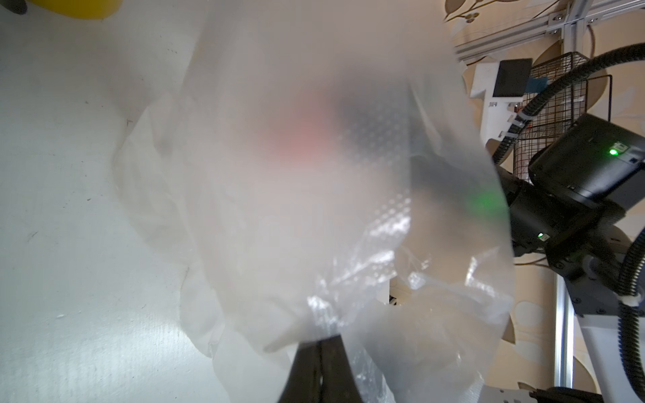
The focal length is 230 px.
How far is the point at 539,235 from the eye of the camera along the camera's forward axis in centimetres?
24.3

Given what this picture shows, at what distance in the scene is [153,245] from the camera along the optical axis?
0.22 metres

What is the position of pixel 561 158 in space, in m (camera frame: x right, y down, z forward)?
(0.235, -0.039, 0.219)

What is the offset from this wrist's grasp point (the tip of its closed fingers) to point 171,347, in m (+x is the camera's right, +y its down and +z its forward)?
(-0.160, 0.096, 0.143)

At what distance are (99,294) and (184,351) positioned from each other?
0.344 ft

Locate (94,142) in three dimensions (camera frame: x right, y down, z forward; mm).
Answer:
(-193, -46, 190)

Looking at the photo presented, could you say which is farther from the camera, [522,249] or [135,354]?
[522,249]

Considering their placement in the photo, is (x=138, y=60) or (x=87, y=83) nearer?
(x=87, y=83)

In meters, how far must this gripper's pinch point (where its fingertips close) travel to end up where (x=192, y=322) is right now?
0.23

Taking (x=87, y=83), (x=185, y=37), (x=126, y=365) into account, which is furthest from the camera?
(x=185, y=37)

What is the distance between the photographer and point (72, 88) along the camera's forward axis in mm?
180

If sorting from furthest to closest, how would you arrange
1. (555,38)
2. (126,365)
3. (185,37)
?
1. (555,38)
2. (185,37)
3. (126,365)

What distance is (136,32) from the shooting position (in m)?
0.21

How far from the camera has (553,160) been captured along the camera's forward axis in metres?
0.22

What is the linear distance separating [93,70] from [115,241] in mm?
138

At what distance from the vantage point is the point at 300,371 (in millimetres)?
66

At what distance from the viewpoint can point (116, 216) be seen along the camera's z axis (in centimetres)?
20.2

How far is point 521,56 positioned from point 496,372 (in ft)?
2.60

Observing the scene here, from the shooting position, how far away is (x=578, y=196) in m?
0.21

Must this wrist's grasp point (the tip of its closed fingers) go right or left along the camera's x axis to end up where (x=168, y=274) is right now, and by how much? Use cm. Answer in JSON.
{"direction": "left", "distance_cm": 16.1}

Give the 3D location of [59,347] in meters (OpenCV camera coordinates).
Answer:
(-0.208, 0.109, 0.177)

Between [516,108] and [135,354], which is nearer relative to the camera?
[135,354]

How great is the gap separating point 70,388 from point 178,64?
0.951 ft

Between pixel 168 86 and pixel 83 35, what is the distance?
0.206ft

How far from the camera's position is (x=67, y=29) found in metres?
0.18

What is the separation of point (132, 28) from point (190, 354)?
31.8cm

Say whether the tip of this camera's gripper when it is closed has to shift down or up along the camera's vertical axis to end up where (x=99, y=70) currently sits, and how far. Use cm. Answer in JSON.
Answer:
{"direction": "up", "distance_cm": 15.5}
